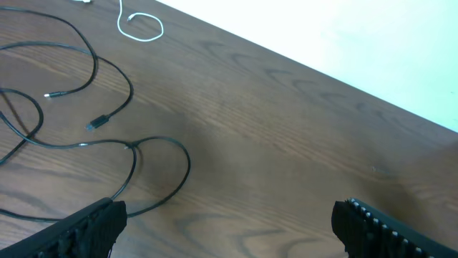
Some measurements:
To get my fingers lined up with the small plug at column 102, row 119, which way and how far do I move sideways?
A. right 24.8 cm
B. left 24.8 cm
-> B. left 24.8 cm
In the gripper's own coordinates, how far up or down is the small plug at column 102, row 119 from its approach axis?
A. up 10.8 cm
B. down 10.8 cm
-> B. down 10.8 cm
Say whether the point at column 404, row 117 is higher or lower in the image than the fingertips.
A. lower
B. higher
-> B. higher
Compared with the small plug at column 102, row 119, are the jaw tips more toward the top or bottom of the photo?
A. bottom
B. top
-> A. bottom
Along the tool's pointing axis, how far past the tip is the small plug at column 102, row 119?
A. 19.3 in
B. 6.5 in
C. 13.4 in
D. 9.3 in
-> C. 13.4 in
